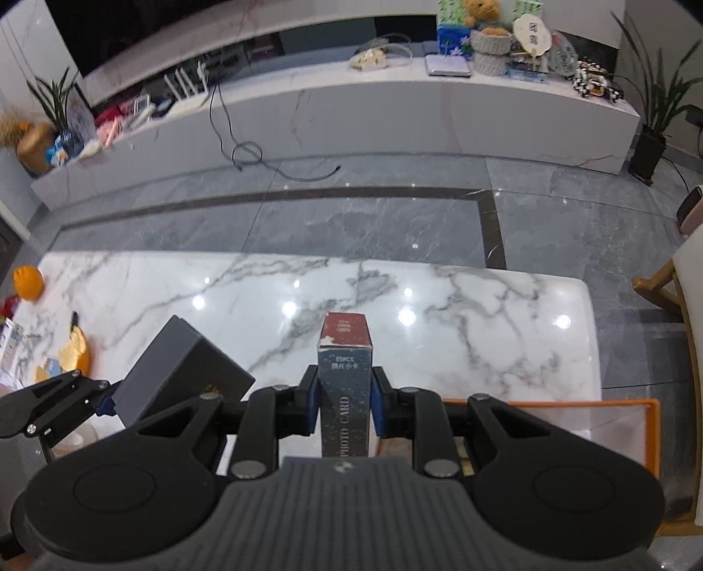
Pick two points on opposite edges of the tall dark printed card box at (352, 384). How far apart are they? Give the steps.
Actual size ≈ 1.8 cm
Edge pixels: (320, 384), (371, 384)
Size in pixels = 371 - 320 = 51 px
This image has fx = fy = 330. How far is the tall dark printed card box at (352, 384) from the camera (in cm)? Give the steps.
Distance from the camera = focal length * actual size / size in pixels = 330 * 1.8 / 51 = 11.6 cm
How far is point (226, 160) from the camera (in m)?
1.23
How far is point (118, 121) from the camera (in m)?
1.18
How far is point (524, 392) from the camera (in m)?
0.28
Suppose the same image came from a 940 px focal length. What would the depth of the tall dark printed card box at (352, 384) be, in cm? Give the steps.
Distance from the camera = focal length * actual size / size in pixels = 940 * 1.8 / 51 = 33.2 cm
